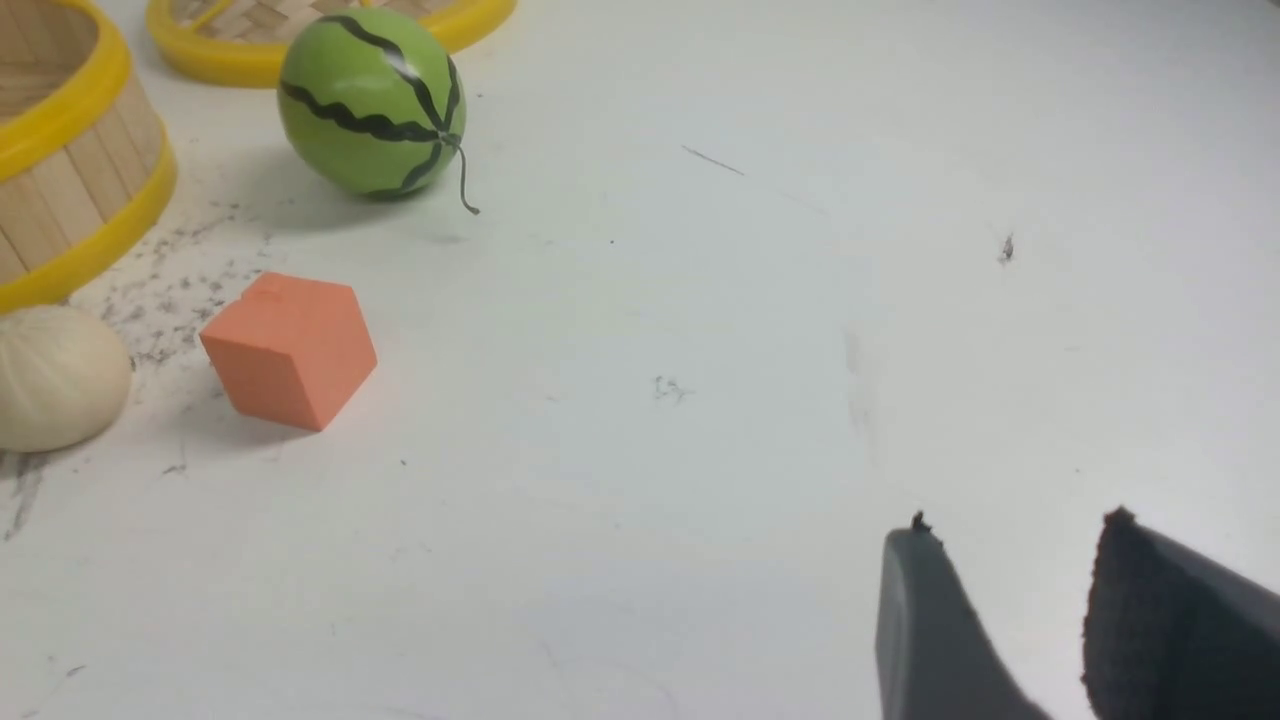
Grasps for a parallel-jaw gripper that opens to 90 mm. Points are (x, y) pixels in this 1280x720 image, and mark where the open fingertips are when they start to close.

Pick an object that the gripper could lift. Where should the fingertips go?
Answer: [[275, 429], [371, 326]]

